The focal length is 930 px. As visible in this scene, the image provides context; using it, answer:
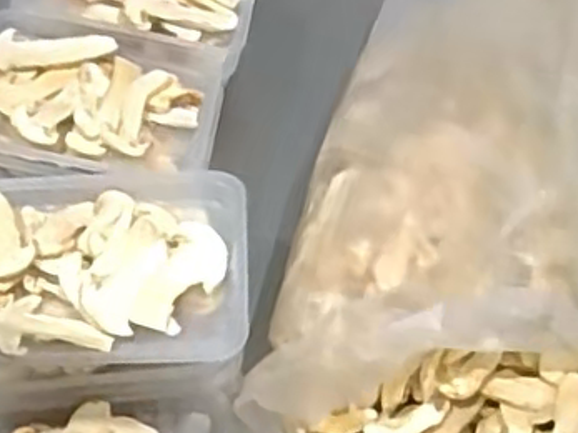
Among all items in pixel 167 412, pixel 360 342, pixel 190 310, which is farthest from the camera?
pixel 167 412

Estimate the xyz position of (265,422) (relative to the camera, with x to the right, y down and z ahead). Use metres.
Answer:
(-0.015, 0.127, 0.583)

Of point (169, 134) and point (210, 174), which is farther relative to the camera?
point (169, 134)

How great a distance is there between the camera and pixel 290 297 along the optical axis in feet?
1.95

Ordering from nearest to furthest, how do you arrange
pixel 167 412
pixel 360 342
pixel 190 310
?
pixel 360 342
pixel 190 310
pixel 167 412

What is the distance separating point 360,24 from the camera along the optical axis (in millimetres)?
816

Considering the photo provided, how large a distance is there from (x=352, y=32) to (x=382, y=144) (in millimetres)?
225

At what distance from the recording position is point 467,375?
52.6 cm

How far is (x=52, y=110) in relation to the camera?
2.131 ft

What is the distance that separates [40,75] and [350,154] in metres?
0.23

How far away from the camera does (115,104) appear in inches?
26.53

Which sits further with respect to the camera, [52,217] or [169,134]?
[169,134]

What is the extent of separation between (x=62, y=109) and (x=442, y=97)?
266 mm

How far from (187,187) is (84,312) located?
0.368 feet

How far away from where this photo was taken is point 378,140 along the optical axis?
62.4 cm

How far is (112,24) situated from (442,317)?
36.7 centimetres

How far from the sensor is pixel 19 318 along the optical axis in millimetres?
536

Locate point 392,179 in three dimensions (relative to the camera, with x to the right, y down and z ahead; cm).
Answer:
(6.5, -2.4, 59.7)

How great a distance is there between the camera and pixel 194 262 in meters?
0.56

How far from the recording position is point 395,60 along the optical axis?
69.7cm

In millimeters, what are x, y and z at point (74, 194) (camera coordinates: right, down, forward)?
(-140, -15, 603)

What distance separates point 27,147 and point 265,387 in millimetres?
238
